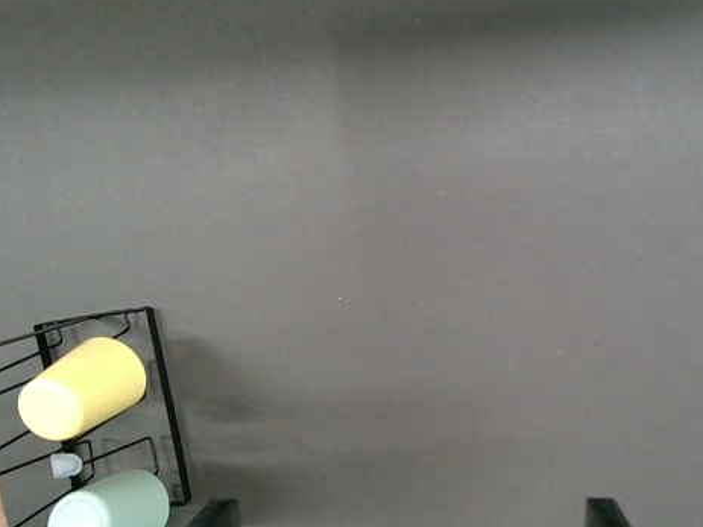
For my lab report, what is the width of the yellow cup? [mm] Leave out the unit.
68
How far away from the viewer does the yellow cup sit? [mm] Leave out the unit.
514
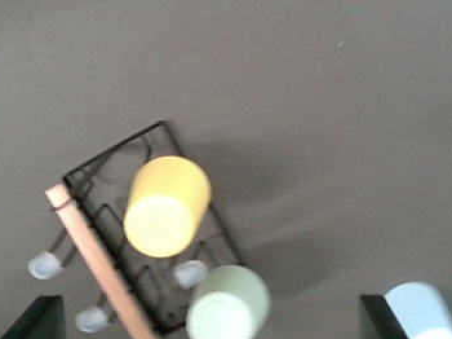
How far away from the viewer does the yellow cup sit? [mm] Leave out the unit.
414
